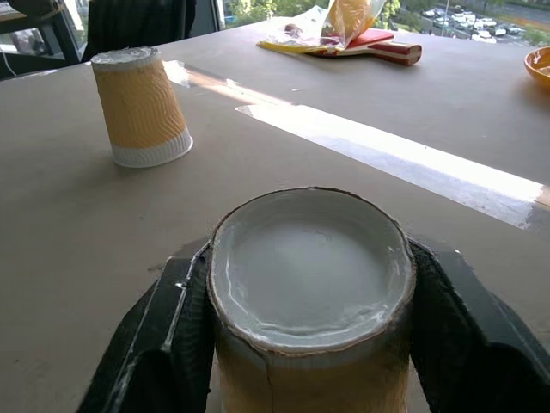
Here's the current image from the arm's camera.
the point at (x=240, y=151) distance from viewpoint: 30 cm
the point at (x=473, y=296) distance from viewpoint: 6 cm
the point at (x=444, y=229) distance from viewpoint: 21 cm
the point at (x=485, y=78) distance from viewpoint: 41 cm
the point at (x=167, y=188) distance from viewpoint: 27 cm
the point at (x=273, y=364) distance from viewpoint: 7 cm
